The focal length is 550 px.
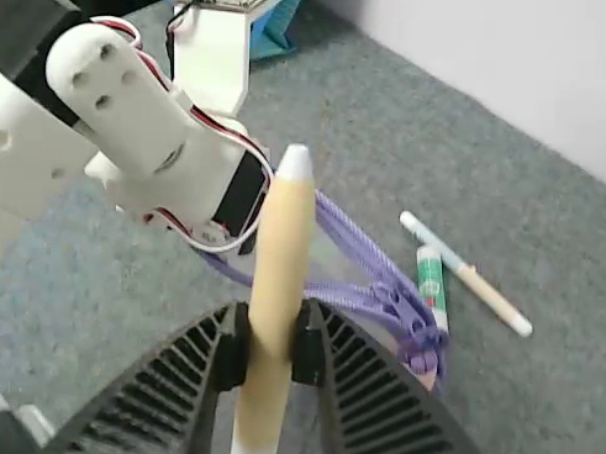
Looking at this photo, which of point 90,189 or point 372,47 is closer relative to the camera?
point 90,189

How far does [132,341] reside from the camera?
1.366ft

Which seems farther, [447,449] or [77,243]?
[77,243]

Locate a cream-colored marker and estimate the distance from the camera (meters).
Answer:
(274, 280), 0.122 meters

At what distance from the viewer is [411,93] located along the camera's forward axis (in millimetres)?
600

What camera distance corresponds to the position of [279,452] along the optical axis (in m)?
0.368

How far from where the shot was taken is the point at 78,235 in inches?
18.89

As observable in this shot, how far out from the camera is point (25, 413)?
1.232 feet

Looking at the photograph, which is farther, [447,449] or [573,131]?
[573,131]

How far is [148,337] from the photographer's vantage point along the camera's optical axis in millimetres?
418

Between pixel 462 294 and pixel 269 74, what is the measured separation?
13.08 inches

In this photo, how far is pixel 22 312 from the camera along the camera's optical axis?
43.1 cm

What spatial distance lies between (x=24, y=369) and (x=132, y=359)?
0.075 meters

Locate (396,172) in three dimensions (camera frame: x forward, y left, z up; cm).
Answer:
(52.6, -8.9, 5.2)

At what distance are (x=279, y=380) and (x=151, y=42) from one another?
0.606 meters

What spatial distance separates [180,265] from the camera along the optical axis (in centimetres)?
45.8

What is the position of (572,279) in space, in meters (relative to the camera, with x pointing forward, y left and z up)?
(0.449, -0.217, -0.042)
